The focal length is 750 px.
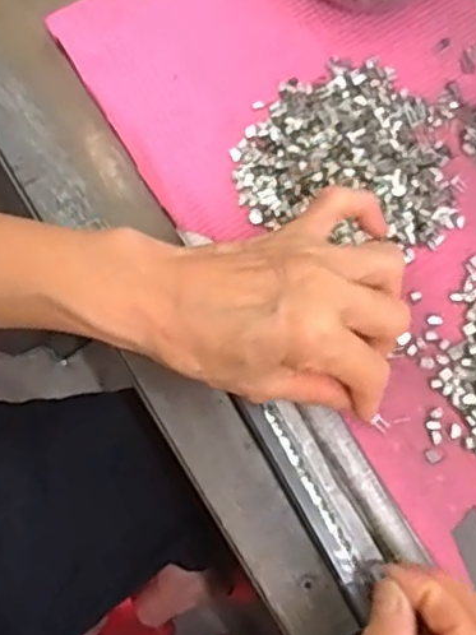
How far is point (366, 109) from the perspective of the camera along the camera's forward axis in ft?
1.325

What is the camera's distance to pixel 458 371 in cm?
38.5

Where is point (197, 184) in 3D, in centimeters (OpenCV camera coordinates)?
(-2.2, -7.1, 39.7)

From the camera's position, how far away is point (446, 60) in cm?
42.0

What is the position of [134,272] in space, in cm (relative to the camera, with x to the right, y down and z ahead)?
(-4.5, -2.0, 32.0)

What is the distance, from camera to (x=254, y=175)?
39.6 cm

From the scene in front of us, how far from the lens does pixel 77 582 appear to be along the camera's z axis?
555 mm

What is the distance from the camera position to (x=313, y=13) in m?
0.421

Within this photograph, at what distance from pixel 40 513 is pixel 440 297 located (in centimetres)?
32.9

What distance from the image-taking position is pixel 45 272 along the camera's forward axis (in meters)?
0.318

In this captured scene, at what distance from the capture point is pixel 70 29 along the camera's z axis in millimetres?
406

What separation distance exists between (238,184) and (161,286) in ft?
0.330

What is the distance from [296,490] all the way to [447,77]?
240 millimetres

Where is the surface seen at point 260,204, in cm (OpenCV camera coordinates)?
(1.2, -6.0, 39.5)

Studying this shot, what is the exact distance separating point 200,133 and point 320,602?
249 mm

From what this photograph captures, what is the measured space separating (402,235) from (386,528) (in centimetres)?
15.0

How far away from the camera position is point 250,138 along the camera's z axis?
401mm

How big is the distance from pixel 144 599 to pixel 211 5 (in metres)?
0.684
